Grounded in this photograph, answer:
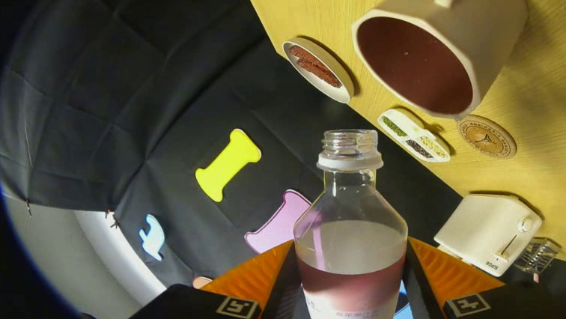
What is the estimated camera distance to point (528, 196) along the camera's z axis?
26.4cm

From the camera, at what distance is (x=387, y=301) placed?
0.107 metres

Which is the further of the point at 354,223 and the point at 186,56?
the point at 186,56

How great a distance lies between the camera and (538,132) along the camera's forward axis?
0.151m

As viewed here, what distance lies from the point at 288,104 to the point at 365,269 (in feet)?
2.530

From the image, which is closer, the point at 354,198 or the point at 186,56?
the point at 354,198

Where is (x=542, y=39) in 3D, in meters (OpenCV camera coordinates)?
(0.172, -0.098, 0.075)

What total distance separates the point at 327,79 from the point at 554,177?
507mm

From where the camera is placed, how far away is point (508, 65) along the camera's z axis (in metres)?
0.128

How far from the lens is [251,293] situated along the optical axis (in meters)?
0.092

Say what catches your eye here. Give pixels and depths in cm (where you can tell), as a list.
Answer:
- cup (442, 46)
- uncapped bottle (350, 237): 10.3 cm

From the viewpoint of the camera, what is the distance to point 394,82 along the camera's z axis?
11.7 centimetres

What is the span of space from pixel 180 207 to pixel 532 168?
1113mm

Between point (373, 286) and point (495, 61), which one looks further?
point (373, 286)

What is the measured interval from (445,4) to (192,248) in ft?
3.630

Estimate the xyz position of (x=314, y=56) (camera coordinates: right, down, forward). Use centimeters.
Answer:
(5.1, -22.4, 42.9)

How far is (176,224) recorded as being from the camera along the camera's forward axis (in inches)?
38.39

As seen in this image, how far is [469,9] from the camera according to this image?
5.2 cm
